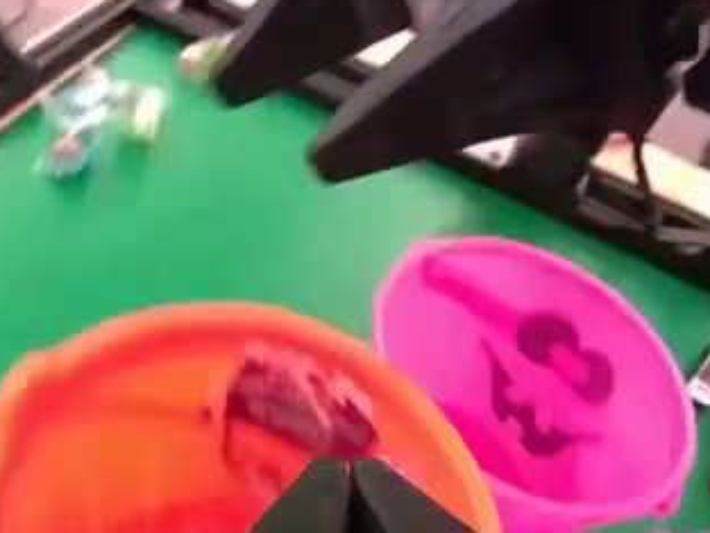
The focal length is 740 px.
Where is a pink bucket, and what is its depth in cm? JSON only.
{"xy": [541, 361], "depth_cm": 39.5}
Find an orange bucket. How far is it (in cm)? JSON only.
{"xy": [116, 486], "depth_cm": 28.7}
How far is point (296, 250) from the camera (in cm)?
49.5
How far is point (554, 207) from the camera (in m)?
0.57
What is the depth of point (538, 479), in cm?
40.8
